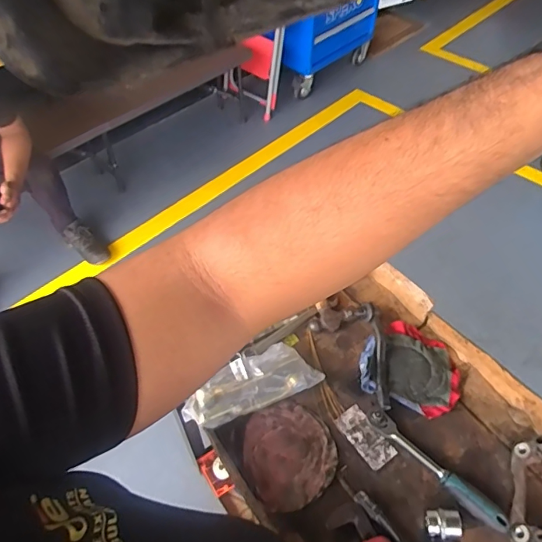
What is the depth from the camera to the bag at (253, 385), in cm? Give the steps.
Opposite edges: (182, 412), (304, 360)
True span across the line of sight ≈ 22.0 cm
Span in the image = √((304 − 182)² + (412 − 360)²) = 133 px
Focal length ≈ 460 px
Distance = focal length × true span ÷ span in the image = 460 × 22.0 ÷ 133 = 76.1 cm
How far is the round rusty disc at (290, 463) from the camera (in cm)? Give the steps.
Opposite edges: (289, 400), (289, 512)
True span across the line of sight ≈ 17.5 cm
Span in the image = 512 − 400 = 112 px
Distance = focal length × true span ÷ span in the image = 460 × 17.5 ÷ 112 = 71.9 cm
